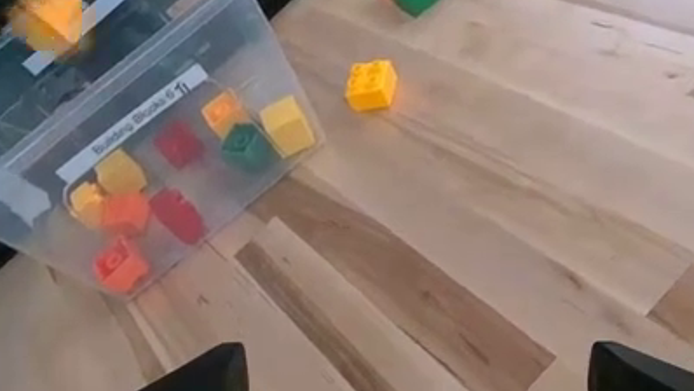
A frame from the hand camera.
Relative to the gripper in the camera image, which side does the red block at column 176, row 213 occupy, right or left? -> left
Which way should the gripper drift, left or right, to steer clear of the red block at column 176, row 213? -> right
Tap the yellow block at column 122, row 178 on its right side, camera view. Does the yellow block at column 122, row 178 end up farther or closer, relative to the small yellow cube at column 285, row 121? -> farther
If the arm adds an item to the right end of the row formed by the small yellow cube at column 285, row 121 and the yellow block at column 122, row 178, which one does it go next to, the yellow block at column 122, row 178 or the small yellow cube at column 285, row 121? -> the small yellow cube
